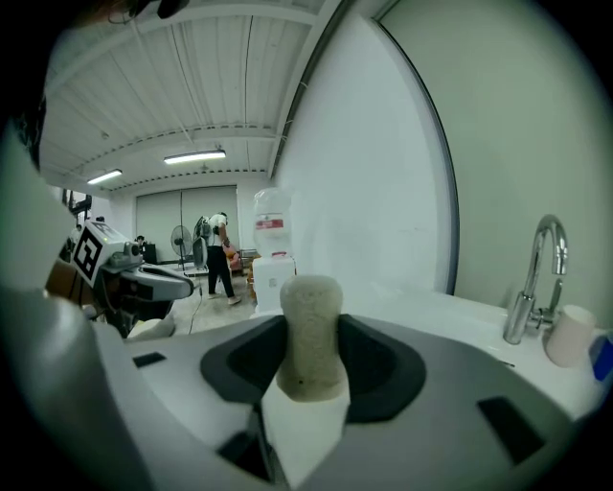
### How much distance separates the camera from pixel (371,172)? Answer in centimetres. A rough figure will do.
58 cm

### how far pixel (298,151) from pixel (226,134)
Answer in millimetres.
1546 mm

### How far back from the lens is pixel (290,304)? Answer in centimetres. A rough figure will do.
11 cm

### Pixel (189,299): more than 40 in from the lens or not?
Yes

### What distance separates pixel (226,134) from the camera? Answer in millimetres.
1948 mm

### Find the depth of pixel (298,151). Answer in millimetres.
1591 mm

